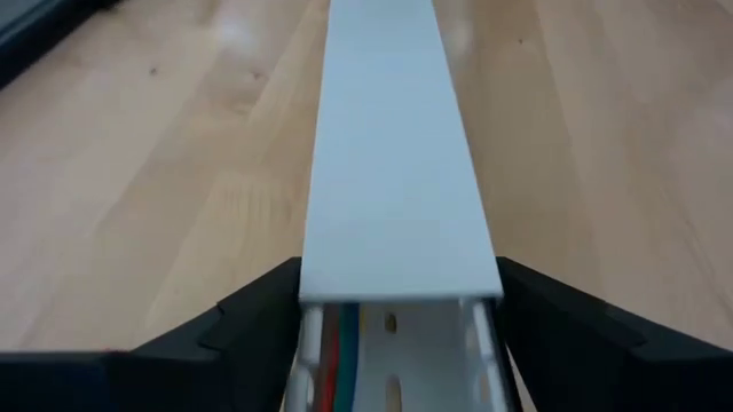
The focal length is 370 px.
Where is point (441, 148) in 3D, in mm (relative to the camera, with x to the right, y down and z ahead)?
(22, -19, 114)

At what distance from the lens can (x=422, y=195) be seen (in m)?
0.105

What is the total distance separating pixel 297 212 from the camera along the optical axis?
0.169m

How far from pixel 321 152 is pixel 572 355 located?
0.276ft

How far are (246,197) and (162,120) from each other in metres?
0.086

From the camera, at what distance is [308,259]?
0.094 metres

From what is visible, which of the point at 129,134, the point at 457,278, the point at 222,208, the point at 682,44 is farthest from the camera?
the point at 682,44

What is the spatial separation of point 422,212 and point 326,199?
0.027 metres

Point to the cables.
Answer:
[340, 342]

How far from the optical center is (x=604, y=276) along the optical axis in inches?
5.72

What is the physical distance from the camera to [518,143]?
0.629 feet

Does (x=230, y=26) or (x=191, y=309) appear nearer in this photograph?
(x=191, y=309)

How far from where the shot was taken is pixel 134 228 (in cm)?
16.7

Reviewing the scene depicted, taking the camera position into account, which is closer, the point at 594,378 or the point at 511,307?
the point at 594,378

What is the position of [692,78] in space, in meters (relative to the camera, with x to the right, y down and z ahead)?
(0.196, -0.080, 0.223)

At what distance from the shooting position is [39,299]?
0.148 m

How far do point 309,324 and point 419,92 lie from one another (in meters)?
0.088

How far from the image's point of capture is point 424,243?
0.314ft
